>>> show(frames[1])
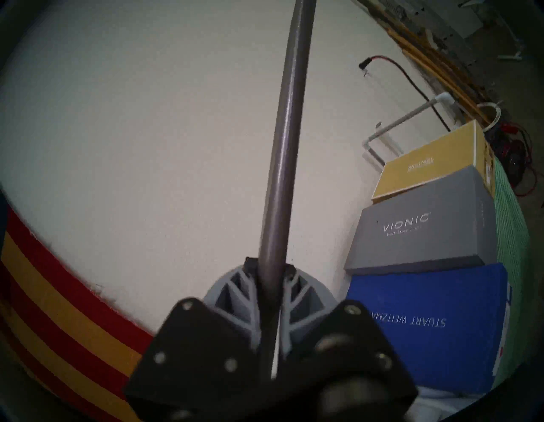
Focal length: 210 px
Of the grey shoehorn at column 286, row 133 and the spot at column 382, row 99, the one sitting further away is the spot at column 382, row 99.
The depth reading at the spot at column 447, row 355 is 7.8 inches.
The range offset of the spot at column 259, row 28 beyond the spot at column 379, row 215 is 3.8 inches.
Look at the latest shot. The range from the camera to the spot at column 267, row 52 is 21.7 inches.
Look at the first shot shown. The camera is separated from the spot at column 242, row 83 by 19.4 inches.
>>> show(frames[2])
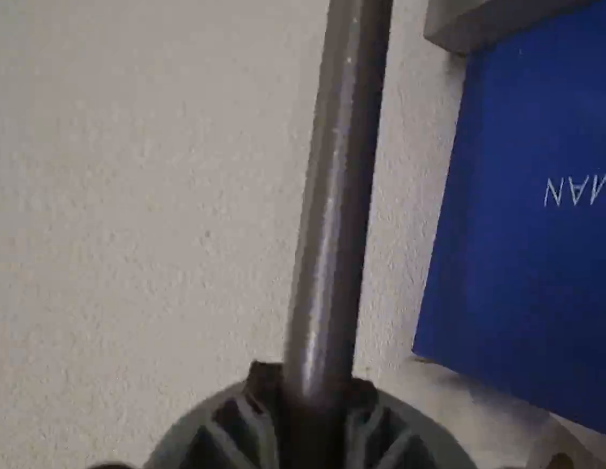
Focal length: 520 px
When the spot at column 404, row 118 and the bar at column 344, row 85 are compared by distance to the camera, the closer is the bar at column 344, row 85.
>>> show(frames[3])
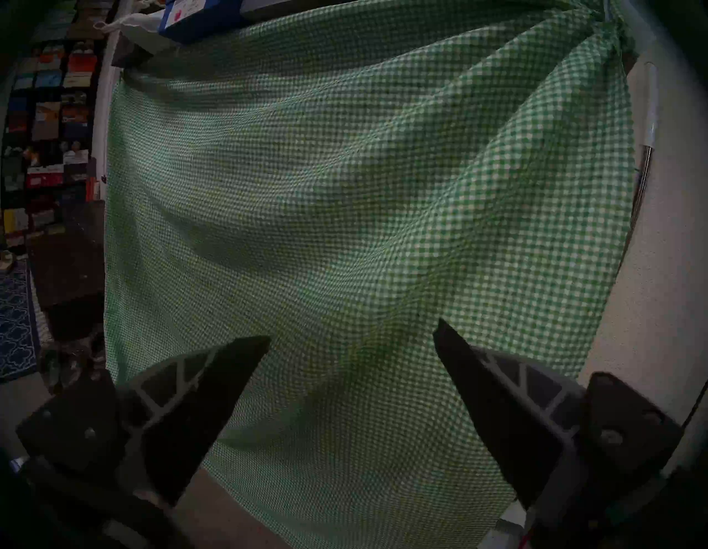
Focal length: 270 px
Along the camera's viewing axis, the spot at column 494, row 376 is 2.9 inches out.
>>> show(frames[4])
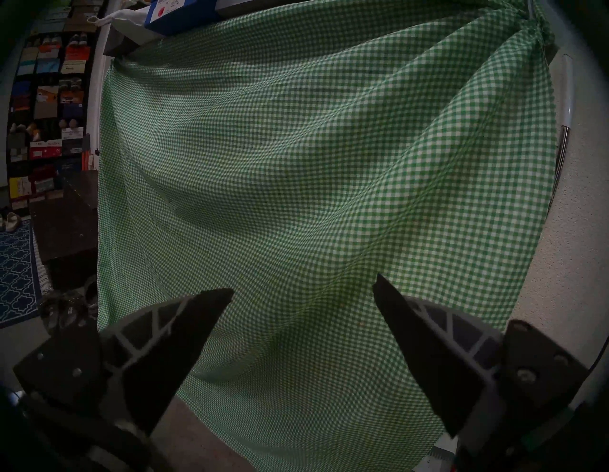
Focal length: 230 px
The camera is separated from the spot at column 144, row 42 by 14.7 inches.
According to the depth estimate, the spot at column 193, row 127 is 13.4 inches from the camera.
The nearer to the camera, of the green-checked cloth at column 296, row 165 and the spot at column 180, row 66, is the green-checked cloth at column 296, row 165.
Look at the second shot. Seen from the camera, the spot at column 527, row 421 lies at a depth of 8.7 inches.
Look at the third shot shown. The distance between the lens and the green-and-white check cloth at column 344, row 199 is 9.7 inches.
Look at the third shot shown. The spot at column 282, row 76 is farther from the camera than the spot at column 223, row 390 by 7.9 inches.
